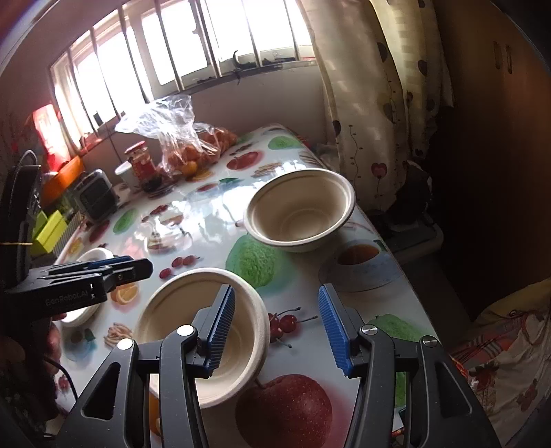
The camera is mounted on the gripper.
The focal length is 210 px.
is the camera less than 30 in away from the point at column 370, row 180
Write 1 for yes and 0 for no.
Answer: 1
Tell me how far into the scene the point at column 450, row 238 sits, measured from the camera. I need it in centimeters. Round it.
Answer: Looks like 71 cm.
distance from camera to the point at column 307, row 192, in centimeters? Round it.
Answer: 28 cm from the camera.
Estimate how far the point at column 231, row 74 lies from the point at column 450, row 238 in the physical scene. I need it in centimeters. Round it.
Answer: My estimate is 111 cm.
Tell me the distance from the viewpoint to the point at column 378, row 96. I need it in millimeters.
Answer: About 365 mm from the camera.
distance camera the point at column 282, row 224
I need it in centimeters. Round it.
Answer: About 29 cm from the camera.
